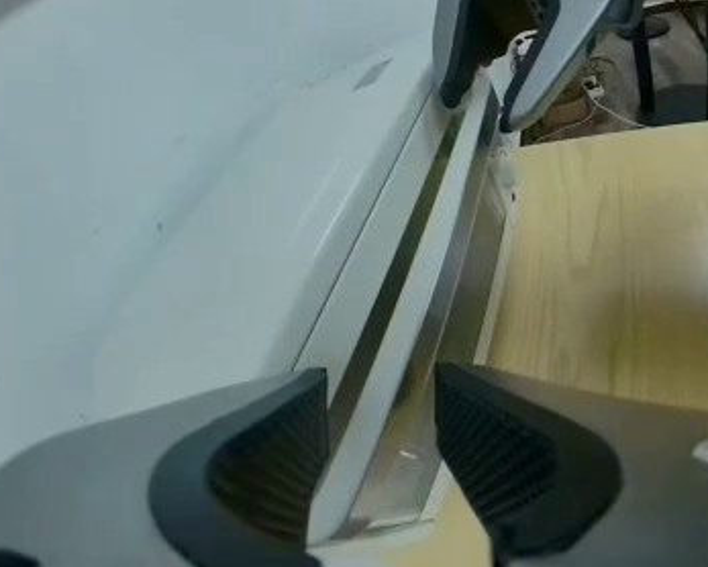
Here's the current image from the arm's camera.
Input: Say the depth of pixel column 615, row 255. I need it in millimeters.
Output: 285
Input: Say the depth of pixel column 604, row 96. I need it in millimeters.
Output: 1170
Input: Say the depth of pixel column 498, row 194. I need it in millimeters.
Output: 315
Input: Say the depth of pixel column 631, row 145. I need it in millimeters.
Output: 319
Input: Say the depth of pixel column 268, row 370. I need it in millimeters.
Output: 126
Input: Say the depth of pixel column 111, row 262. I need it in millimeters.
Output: 282
